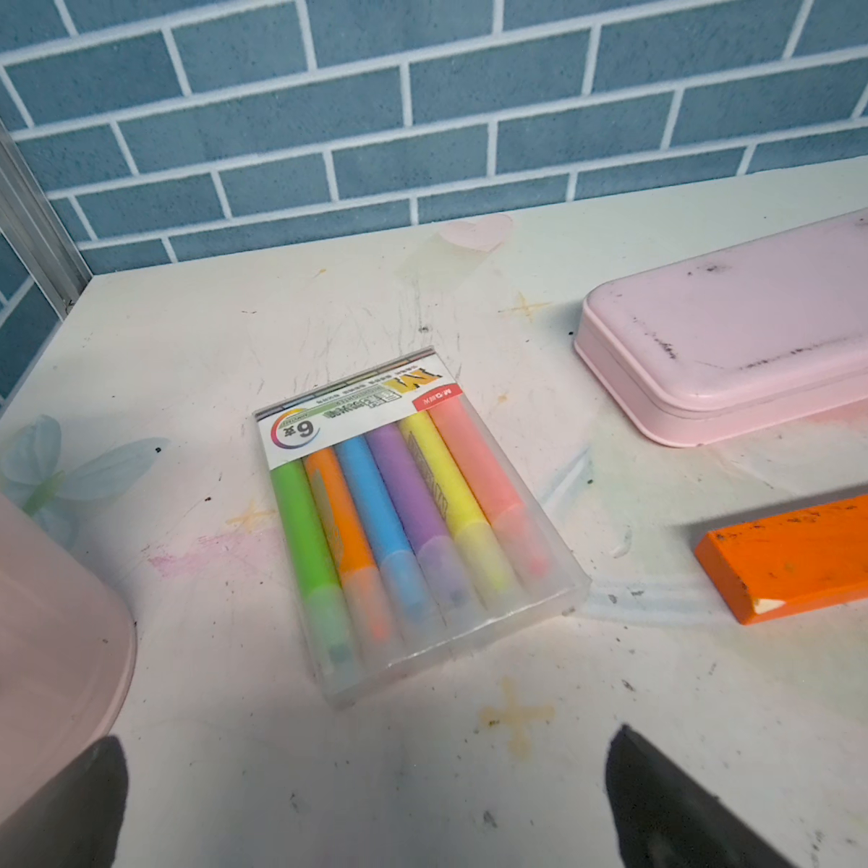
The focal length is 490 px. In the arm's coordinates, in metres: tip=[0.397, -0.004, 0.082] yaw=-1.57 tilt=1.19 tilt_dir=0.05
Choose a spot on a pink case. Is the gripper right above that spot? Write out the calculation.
Pink case: at (830, 316)
Where the gripper would land: (400, 804)
Gap right in the picture ≈ 0.191 m
Gap up in the picture ≈ 0.151 m
Picture right, in the arm's axes = (cos(yaw), sin(yaw)) = (cos(-1.57), sin(-1.57)) = (0.001, -1.000)
Picture up, in the arm's axes = (-sin(yaw), cos(yaw)) = (1.000, 0.001)
Move = gap right × picture right + gap up × picture up = 0.191 × (0.001, -1.000) + 0.151 × (1.000, 0.001) = (0.151, -0.191) m
Target = tip + move = (0.397, -0.004) + (0.151, -0.191) = (0.548, -0.195) m
Length of the move = √(0.151² + (-0.191)²) = 0.243 m
Lined up (within 0.02 m)? 0.243 ≥ 0.02, so no
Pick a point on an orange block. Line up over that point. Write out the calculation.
Orange block: at (864, 548)
Where the gripper would land: (400, 804)
Gap right in the picture ≈ 0.160 m
Gap up in the picture ≈ 0.061 m
Picture right, in the arm's axes = (cos(yaw), sin(yaw)) = (cos(-1.57), sin(-1.57)) = (0.001, -1.000)
Picture up, in the arm's axes = (-sin(yaw), cos(yaw)) = (1.000, 0.001)
Move = gap right × picture right + gap up × picture up = 0.160 × (0.001, -1.000) + 0.061 × (1.000, 0.001) = (0.061, -0.160) m
Target = tip + move = (0.397, -0.004) + (0.061, -0.160) = (0.458, -0.164) m
Length of the move = √(0.061² + (-0.160)²) = 0.171 m
Lined up to begin with (within 0.02 m)? 0.171 ≥ 0.02, so no
